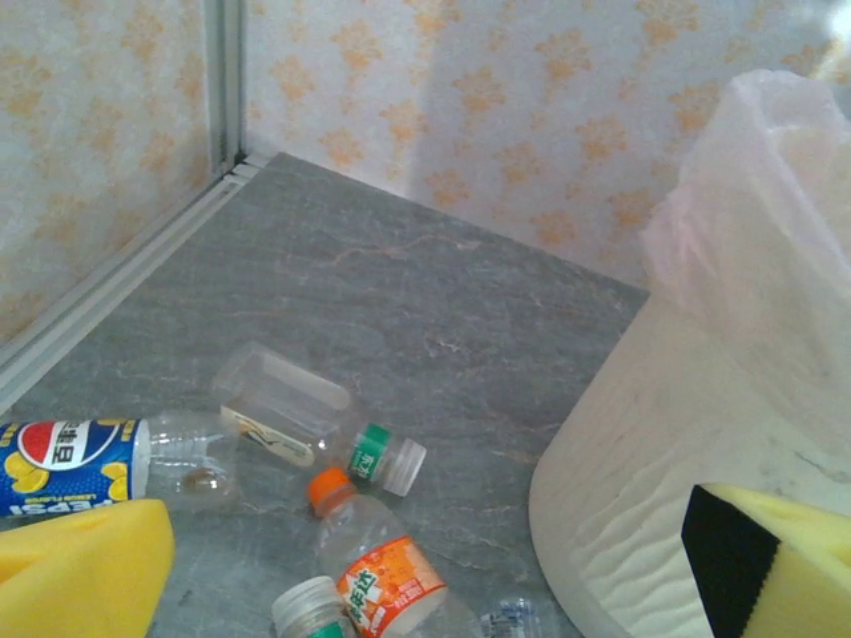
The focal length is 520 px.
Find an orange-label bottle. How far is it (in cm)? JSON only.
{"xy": [391, 577], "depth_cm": 31.2}
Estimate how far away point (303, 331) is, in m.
0.492
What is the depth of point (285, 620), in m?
0.300
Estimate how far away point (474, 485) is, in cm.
42.7
